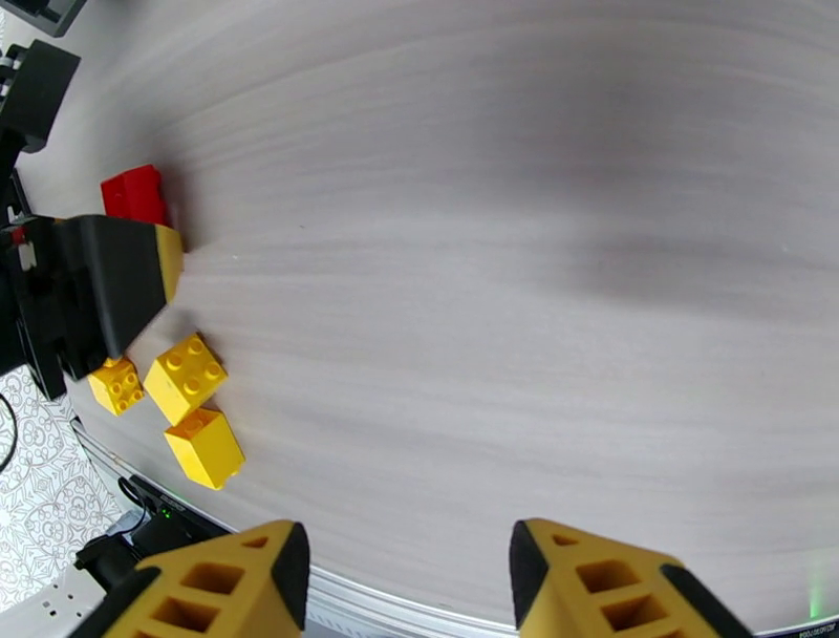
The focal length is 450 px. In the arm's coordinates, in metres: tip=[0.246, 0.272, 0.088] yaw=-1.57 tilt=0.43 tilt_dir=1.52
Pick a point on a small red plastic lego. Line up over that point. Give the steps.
Small red plastic lego: at (129, 193)
Going straight down, the gripper lands at: (515, 374)
Gap right in the picture ≈ -0.184 m
Gap up in the picture ≈ 0.065 m
Picture right, in the arm's axes = (cos(yaw), sin(yaw)) = (cos(-1.57), sin(-1.57)) = (0.001, -1.000)
Picture up, in the arm's axes = (-sin(yaw), cos(yaw)) = (1.000, 0.001)
Move = gap right × picture right + gap up × picture up = -0.184 × (0.001, -1.000) + 0.065 × (1.000, 0.001) = (0.065, 0.184) m
Target = tip + move = (0.246, 0.272) + (0.065, 0.184) = (0.311, 0.456) m
Distance to move = √(0.065² + 0.184²) = 0.195 m
Lined up before moving (within 0.02 m)? 0.195 ≥ 0.02, so no
